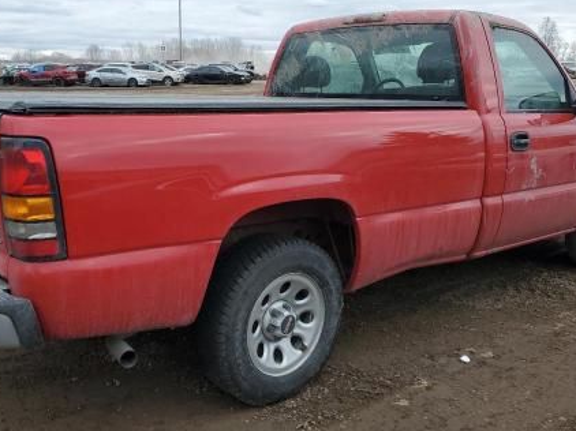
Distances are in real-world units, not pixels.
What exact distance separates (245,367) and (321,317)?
550mm

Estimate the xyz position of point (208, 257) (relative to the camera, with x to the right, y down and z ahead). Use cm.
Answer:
(-34, 18, 299)

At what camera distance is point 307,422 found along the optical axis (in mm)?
3307

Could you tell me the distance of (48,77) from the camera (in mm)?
43707

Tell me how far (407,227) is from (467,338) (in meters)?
0.98

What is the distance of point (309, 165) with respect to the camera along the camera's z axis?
10.8 feet

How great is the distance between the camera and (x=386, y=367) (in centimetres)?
392

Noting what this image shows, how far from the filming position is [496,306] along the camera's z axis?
195 inches

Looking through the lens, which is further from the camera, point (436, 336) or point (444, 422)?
point (436, 336)

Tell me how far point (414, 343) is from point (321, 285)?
3.31 feet

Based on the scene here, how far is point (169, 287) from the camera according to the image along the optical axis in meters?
2.88

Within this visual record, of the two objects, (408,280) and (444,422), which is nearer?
(444,422)

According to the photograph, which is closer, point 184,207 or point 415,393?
point 184,207

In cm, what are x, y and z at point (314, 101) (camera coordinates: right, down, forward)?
(13, -56, 356)

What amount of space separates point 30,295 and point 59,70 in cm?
4486

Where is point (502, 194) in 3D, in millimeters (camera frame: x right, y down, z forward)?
(1309, -127, 4429)

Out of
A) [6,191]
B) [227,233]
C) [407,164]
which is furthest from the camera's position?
[407,164]

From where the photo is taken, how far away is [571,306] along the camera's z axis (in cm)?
499

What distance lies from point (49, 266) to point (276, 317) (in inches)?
48.5

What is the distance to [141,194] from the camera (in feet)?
8.90

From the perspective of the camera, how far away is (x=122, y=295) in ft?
9.01

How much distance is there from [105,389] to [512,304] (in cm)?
288

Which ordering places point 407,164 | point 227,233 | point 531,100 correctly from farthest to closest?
point 531,100 > point 407,164 > point 227,233
